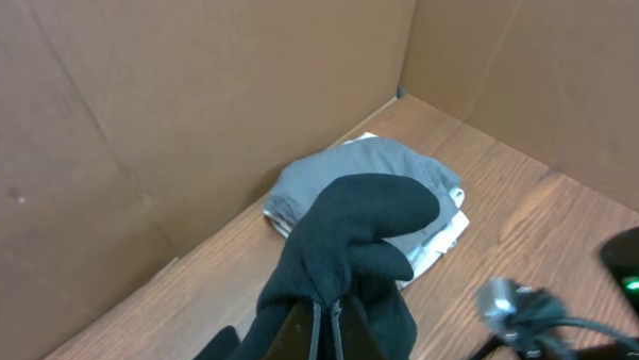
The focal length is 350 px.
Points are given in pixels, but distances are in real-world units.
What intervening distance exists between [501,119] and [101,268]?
0.797m

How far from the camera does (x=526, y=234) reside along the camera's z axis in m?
0.622

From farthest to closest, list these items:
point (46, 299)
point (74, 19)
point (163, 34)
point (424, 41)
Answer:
point (424, 41) → point (46, 299) → point (163, 34) → point (74, 19)

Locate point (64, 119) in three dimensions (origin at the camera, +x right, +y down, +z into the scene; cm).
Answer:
(-25.2, -5.9, 34.5)

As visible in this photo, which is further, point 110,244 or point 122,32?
point 110,244

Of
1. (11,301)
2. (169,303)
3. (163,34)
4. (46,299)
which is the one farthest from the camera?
(169,303)

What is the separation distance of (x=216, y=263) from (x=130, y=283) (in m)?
0.130

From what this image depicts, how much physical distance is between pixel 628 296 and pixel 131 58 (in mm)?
472

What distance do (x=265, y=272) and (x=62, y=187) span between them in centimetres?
30.5

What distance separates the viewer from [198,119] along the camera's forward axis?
471mm

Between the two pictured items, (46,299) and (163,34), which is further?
(46,299)

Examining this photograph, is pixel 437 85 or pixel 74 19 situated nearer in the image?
pixel 74 19

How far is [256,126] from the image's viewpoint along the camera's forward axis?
1.857ft

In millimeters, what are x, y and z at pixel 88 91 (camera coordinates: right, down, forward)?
(-230, -88, 348)

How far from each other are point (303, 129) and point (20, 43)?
43.8 centimetres

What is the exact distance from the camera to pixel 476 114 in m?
0.790

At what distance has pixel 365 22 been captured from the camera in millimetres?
641

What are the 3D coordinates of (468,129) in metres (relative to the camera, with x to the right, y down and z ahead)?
(0.355, -0.120, 0.814)

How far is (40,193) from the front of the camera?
14.37 inches

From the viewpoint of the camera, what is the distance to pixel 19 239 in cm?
37.3

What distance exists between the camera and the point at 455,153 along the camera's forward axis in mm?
759

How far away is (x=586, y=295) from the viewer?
54.7 centimetres

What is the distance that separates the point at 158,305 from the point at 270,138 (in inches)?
12.58
